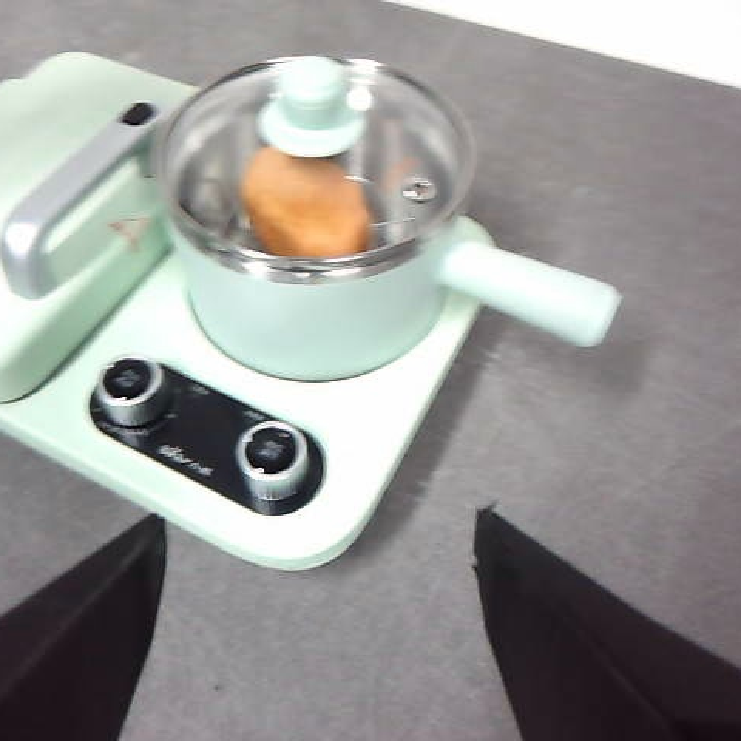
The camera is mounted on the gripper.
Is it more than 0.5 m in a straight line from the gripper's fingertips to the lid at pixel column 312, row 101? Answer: No
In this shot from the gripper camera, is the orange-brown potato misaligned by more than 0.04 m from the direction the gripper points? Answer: No
